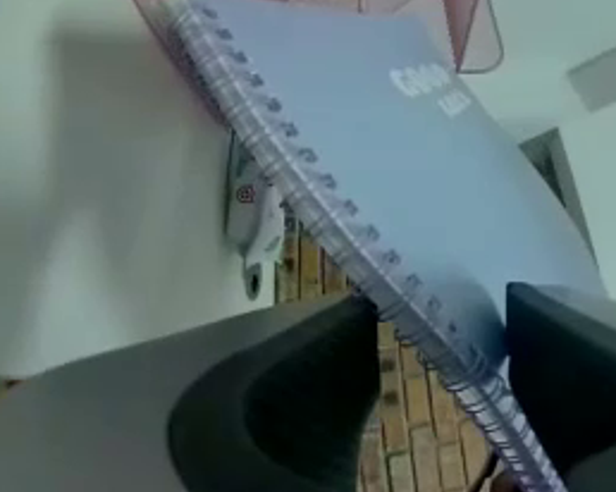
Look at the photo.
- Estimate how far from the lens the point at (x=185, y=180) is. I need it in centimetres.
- That's 33.6 centimetres.
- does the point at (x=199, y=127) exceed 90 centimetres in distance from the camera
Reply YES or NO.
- NO
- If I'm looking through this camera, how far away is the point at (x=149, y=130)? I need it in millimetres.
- That's 285 millimetres.
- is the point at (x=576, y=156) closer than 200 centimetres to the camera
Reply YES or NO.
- YES
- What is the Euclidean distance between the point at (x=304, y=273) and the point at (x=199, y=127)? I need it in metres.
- I'd say 0.611 metres.
